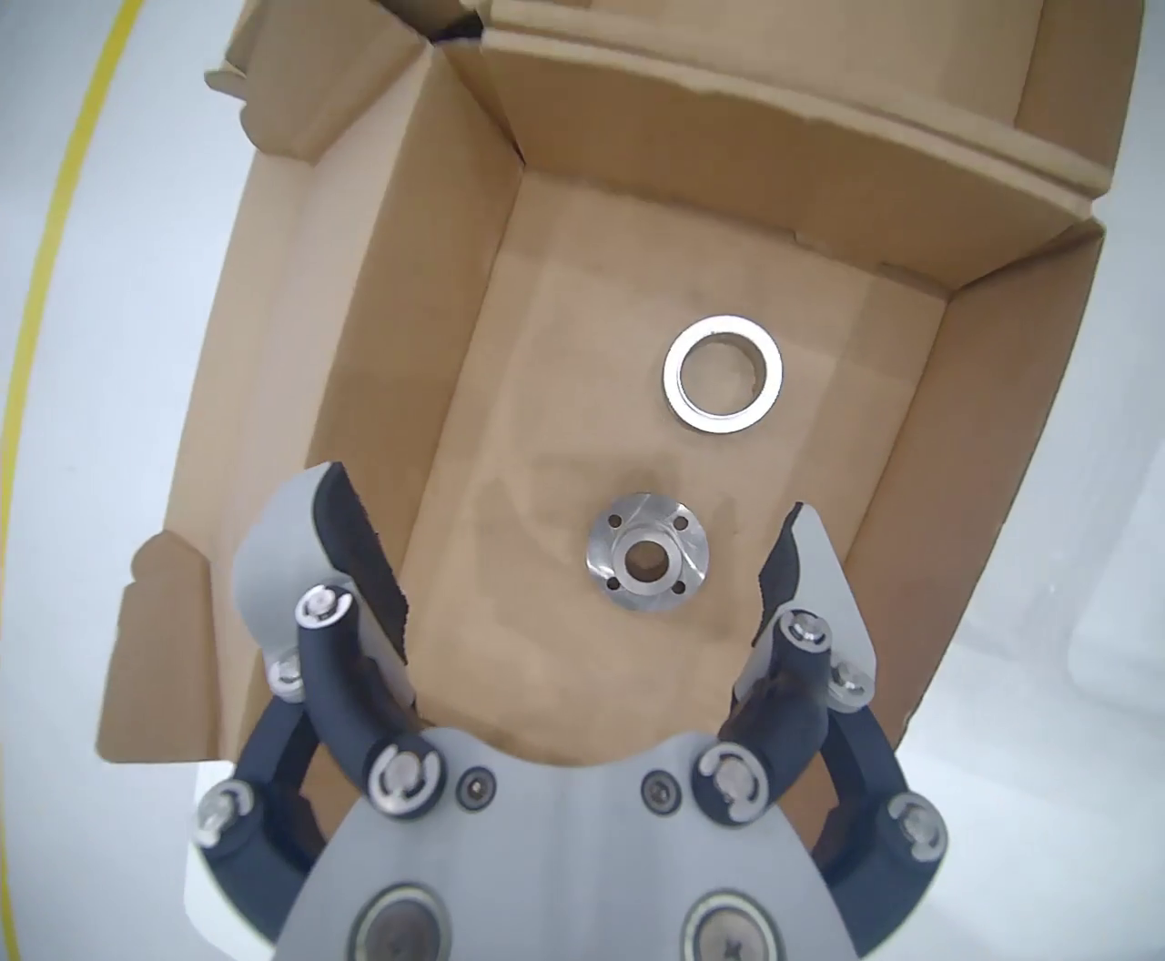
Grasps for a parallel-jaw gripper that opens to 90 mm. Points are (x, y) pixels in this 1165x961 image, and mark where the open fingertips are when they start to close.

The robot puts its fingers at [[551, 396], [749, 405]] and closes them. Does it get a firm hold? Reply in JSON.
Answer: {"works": false, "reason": "finger_hits_object"}

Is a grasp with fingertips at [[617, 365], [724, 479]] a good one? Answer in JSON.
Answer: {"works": false, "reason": "slips"}

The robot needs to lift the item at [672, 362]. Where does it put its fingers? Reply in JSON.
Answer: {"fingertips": [[664, 321], [772, 438]]}

